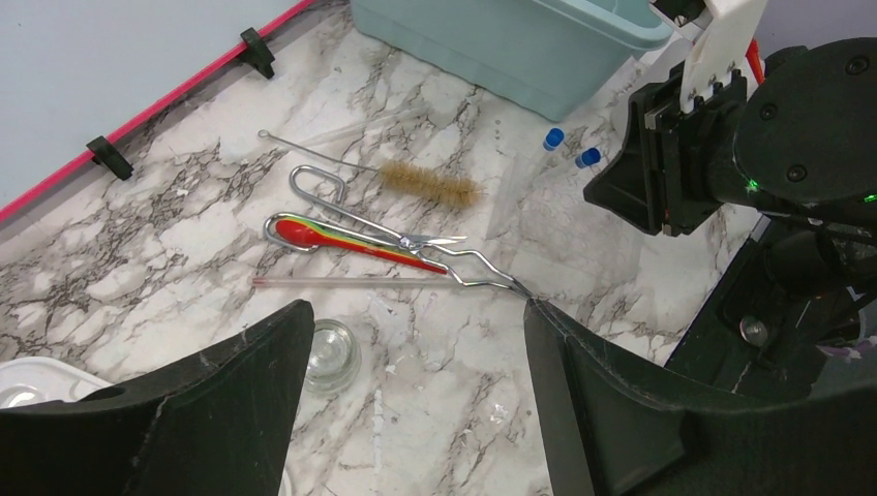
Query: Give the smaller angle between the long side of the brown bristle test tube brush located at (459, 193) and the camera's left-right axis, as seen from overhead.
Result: 12°
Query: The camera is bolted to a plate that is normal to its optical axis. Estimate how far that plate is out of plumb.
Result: 67°
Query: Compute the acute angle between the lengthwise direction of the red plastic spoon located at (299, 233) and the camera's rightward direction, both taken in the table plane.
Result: 8°
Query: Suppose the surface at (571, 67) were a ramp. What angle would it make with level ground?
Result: 81°
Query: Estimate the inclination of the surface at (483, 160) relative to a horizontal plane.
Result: 0°
